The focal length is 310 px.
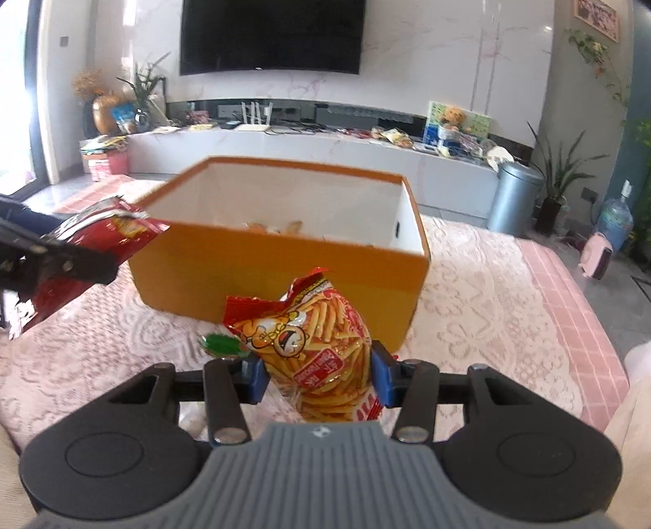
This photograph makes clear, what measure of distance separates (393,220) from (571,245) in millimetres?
1868

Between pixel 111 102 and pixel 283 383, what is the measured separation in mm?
2525

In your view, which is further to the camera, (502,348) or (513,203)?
(513,203)

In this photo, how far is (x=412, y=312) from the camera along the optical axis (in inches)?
10.24

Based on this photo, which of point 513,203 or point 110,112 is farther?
point 110,112

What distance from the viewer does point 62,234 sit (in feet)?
0.47

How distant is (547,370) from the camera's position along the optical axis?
10.88 inches

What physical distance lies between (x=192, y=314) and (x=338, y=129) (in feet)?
5.72

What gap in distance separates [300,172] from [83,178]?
2.47 m

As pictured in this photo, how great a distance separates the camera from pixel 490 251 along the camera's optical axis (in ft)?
1.61

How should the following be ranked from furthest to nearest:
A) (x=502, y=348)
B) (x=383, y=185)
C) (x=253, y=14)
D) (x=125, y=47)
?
(x=125, y=47) → (x=253, y=14) → (x=383, y=185) → (x=502, y=348)

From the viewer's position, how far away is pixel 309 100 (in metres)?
1.71

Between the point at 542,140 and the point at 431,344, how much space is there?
6.420ft

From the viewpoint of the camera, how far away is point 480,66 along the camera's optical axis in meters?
1.38

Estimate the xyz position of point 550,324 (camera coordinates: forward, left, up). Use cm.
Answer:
(34.3, -31.5, -8.1)

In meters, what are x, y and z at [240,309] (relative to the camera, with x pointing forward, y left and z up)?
(0.119, 0.034, -0.018)

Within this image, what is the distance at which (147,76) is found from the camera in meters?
1.64

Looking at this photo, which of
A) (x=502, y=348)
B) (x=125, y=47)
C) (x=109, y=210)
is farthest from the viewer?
(x=125, y=47)

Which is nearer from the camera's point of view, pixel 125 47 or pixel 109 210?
pixel 109 210

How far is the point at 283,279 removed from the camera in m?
0.26

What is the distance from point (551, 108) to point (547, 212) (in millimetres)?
688

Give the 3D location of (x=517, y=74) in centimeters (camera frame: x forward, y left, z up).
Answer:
(133.6, -116.0, 115.9)

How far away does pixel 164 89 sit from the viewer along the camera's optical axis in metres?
1.75
